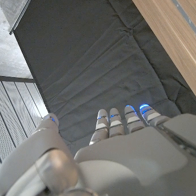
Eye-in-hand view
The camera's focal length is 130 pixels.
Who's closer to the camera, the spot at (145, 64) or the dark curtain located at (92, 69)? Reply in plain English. Going with the spot at (145, 64).
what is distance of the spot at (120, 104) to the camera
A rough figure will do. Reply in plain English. Around 797 millimetres.
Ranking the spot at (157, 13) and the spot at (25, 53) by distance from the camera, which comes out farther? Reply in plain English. The spot at (25, 53) is farther.
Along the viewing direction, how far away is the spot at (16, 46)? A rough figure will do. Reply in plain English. Approximately 1331 millimetres.
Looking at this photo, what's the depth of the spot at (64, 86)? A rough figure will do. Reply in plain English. Roughly 938 millimetres.
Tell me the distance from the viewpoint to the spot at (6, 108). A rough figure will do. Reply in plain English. It's about 1395 millimetres away.
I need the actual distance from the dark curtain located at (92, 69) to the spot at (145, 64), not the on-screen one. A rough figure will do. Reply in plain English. roughly 314 millimetres
